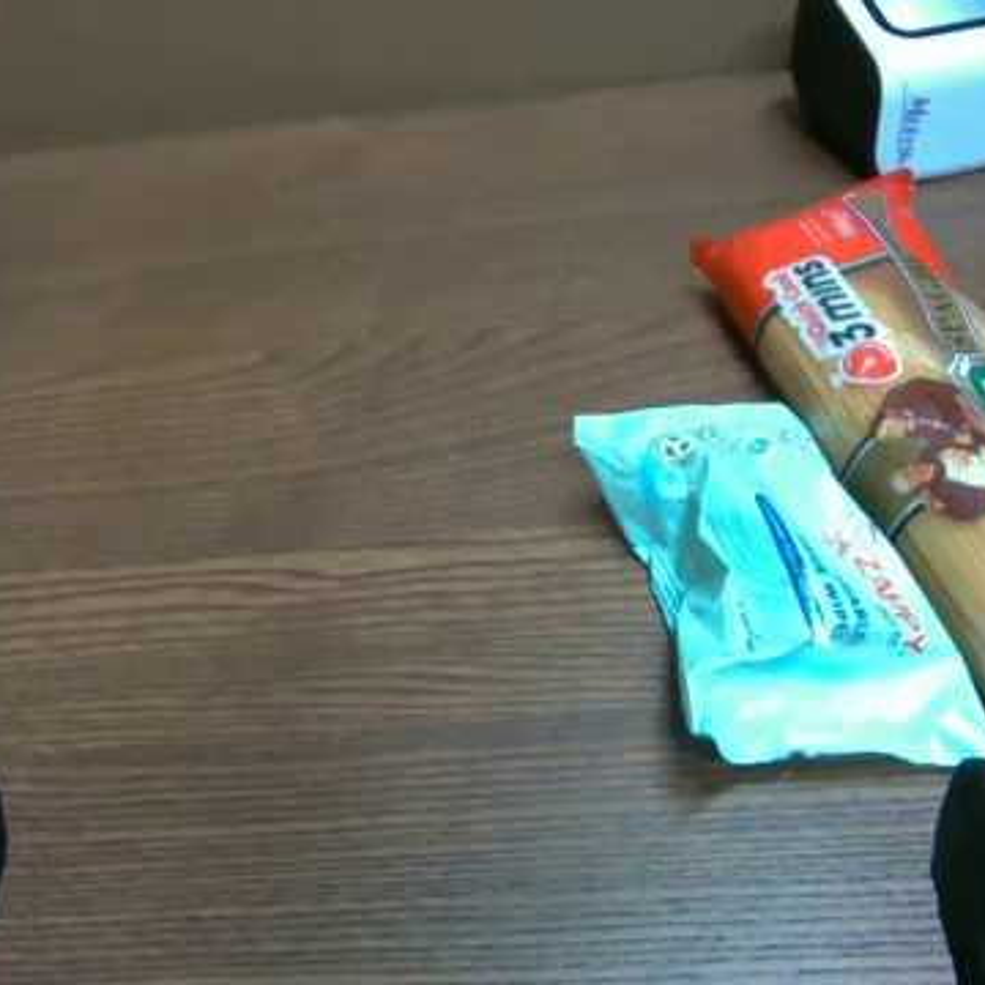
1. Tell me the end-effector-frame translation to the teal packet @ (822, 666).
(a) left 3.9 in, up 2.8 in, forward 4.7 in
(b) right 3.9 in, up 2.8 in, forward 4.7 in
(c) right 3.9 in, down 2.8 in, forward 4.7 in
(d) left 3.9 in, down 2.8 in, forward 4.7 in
c
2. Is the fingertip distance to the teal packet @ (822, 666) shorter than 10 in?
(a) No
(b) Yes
b
